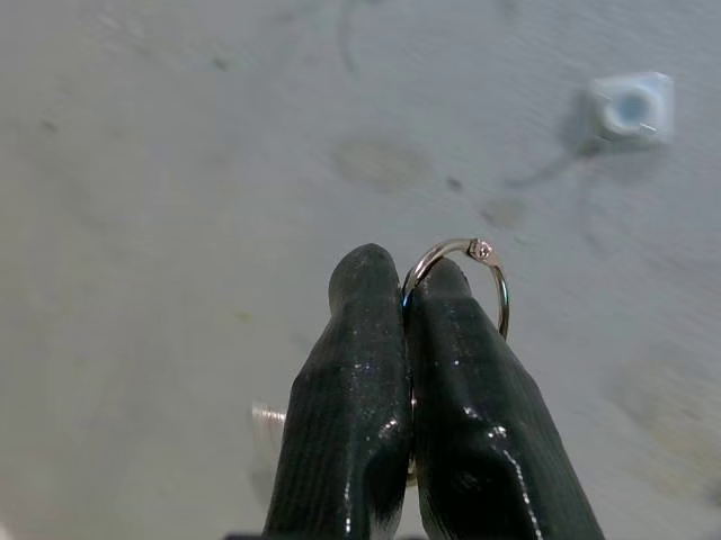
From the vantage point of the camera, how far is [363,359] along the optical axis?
0.207 feet

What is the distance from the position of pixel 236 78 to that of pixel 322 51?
8.7cm

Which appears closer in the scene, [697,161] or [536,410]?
[536,410]

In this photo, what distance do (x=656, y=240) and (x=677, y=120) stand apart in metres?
0.072

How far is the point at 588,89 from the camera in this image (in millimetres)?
292

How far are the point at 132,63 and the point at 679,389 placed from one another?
1.756 ft

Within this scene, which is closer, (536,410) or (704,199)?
(536,410)

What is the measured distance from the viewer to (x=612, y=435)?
0.310 meters

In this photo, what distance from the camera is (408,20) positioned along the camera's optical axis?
1.094 feet

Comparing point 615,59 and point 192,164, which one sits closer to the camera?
point 615,59

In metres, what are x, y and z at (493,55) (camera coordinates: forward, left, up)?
(0.313, -0.092, 0.143)

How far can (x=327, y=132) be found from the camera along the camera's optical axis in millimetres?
370

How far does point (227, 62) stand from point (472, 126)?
0.743 feet

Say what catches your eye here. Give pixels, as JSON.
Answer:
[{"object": "key ring", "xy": [480, 277]}]

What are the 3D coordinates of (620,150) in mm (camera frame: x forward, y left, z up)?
(288, -165, 72)

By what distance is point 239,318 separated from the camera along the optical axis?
42.6cm

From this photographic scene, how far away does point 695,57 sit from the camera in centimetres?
26.8

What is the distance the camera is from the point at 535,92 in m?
0.305
